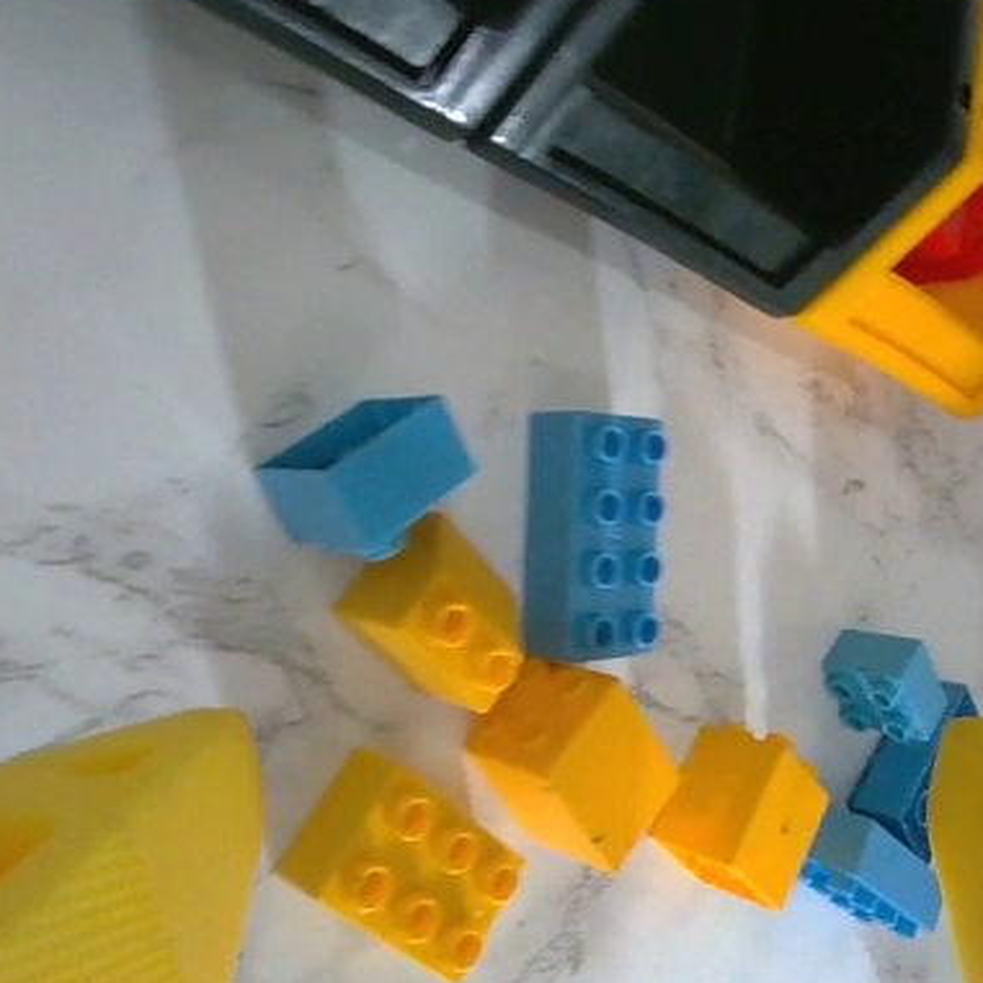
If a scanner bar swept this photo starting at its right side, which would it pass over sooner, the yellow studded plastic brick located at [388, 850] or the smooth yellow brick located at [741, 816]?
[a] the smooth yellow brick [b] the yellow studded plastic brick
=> [a] the smooth yellow brick
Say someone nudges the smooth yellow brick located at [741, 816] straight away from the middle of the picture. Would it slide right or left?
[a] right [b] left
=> [a] right
